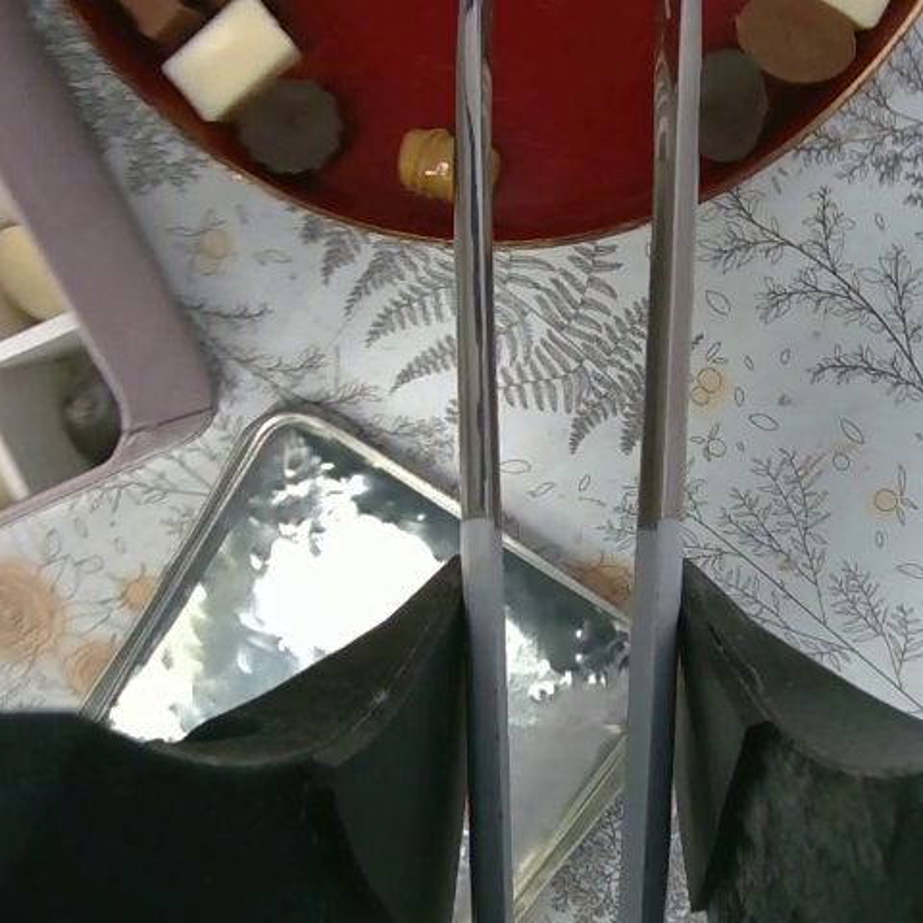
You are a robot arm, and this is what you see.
Is the width of the chocolate at (289, 124) above 4.7 centimetres? -> No.
Tell me how far it is between the red plate at (572, 47) and the chocolate at (289, 124). Roughly is fine. Tell me briefly. -> The estimated distance from the chocolate at (289, 124) to the red plate at (572, 47) is 9 centimetres.
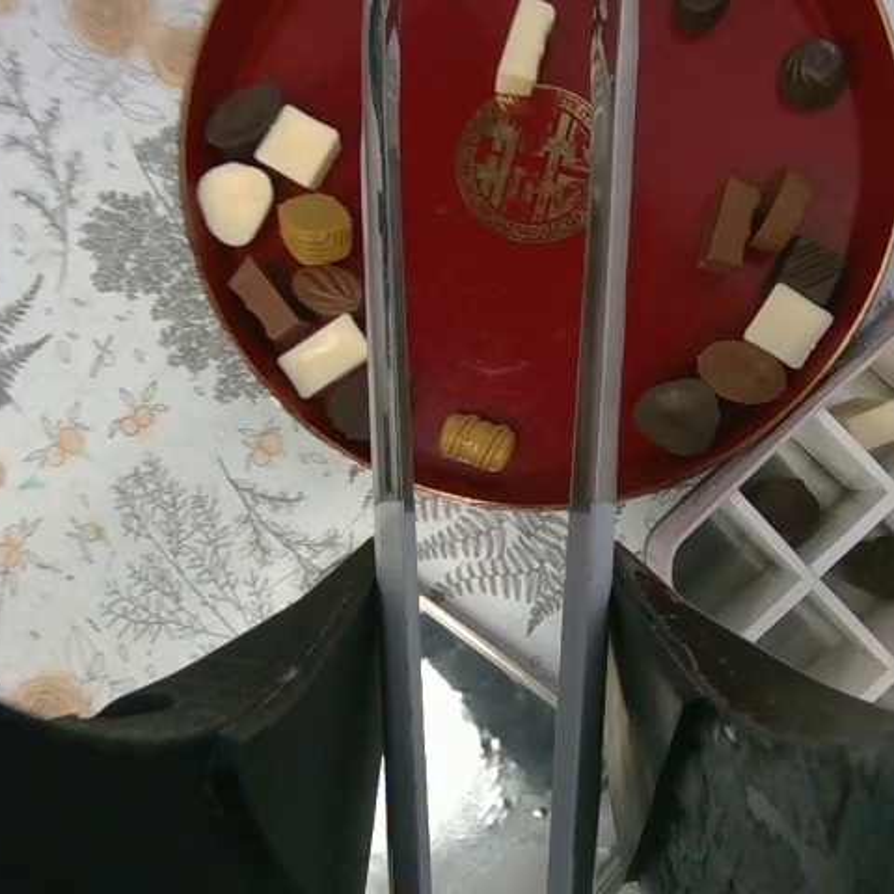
Tell me how far it is between the chocolate at (740, 371) and the red plate at (494, 166). Roughly is fine. Tell me briefly. -> The estimated distance from the red plate at (494, 166) to the chocolate at (740, 371) is 14 centimetres.
